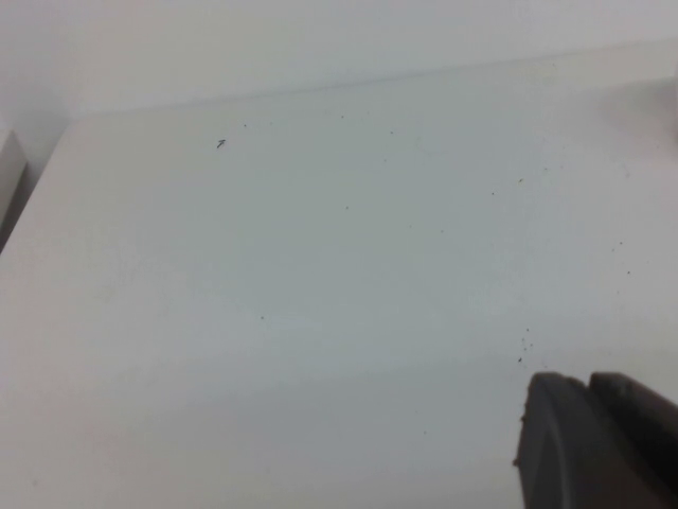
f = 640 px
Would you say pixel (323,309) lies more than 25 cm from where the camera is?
yes

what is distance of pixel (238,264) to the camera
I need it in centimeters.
~40.0 cm

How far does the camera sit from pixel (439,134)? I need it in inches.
~19.9 in

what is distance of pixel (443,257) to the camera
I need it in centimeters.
~38.8 cm

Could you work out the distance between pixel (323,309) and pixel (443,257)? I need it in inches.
~3.2 in

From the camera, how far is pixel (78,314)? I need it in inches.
~14.8 in

